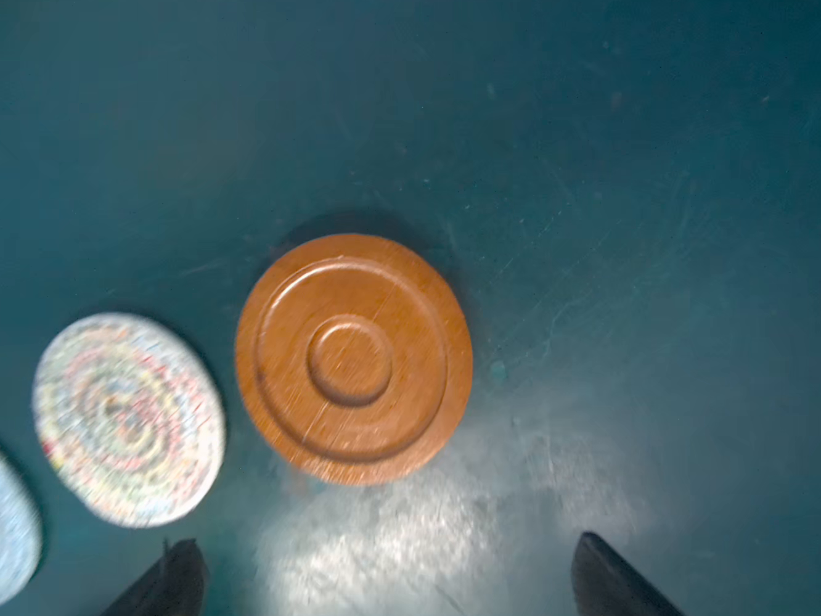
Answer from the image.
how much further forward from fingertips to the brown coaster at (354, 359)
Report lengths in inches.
4.1 in
